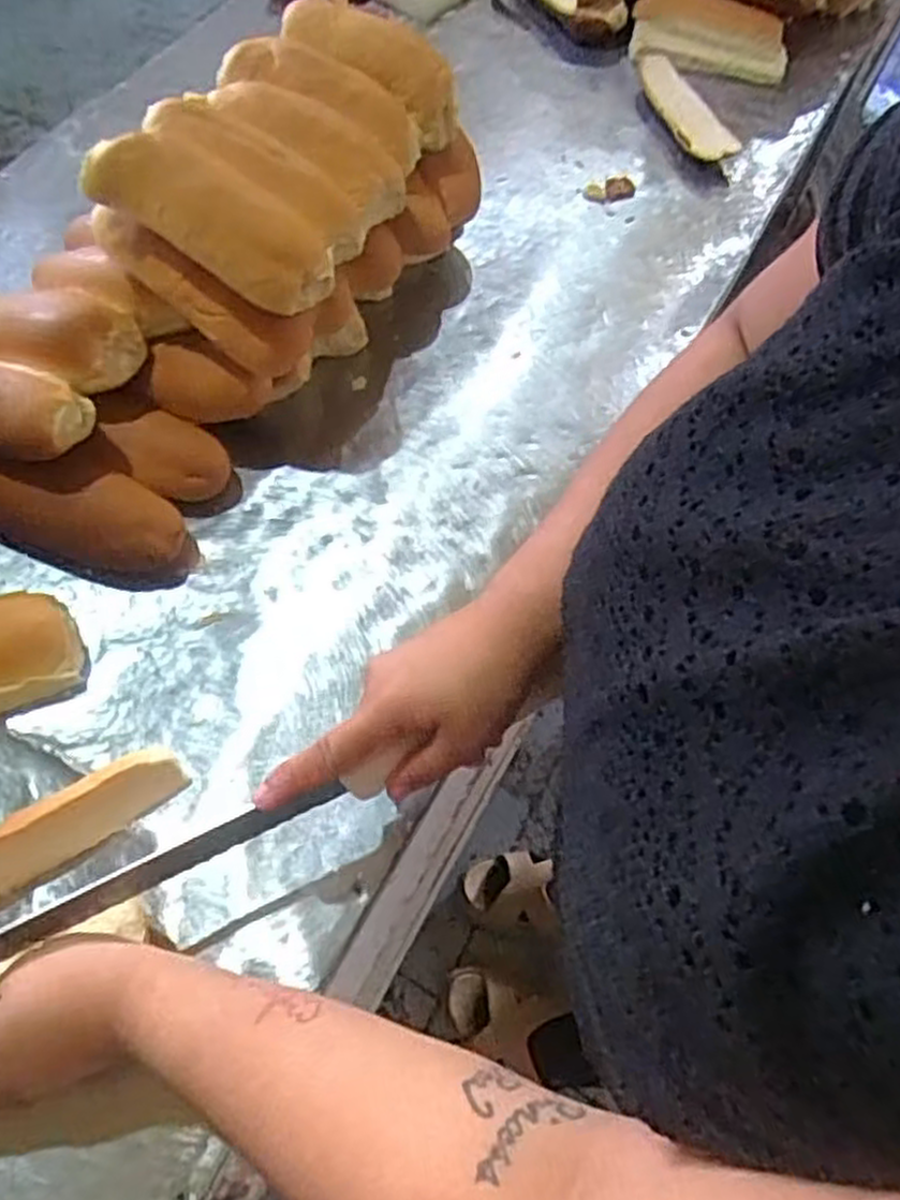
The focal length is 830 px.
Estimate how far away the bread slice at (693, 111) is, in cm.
77.4
